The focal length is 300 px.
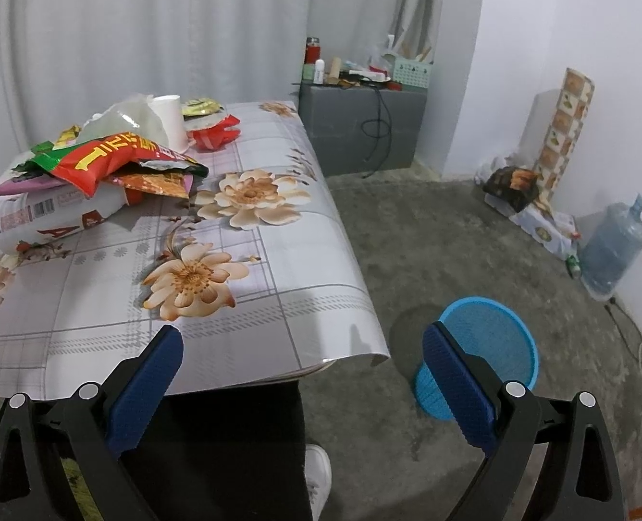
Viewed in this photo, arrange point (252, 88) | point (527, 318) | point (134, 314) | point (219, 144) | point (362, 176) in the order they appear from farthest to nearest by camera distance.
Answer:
point (362, 176)
point (252, 88)
point (527, 318)
point (219, 144)
point (134, 314)

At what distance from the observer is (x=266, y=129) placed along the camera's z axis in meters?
0.447

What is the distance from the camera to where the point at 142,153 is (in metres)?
0.209

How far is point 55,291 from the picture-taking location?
0.631ft

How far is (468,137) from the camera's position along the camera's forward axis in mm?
1217

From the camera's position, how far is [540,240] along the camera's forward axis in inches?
42.38

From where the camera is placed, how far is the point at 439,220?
3.643ft

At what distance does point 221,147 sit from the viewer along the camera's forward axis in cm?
39.7

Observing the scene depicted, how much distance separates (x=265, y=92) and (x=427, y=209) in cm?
81.5

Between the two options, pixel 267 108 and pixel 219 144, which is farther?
pixel 267 108

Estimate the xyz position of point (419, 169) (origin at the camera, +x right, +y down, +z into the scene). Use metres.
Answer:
(0.510, -0.460, 1.403)

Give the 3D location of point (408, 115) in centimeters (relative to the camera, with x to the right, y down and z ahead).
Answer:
(39.6, -63.7, 116.1)

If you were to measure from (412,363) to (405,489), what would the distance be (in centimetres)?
32.0

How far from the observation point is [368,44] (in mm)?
1131

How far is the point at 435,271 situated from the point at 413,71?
87.9 centimetres

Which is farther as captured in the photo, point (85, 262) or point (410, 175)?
point (410, 175)

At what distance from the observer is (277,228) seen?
27.3 cm

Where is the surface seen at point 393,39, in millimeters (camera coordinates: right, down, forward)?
(364, -1041, 1088)

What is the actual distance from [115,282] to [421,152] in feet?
4.905

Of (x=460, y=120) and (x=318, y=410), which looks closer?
(x=318, y=410)

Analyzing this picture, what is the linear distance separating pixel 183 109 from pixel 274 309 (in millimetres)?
472

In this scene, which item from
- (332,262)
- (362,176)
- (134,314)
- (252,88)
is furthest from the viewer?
(362,176)
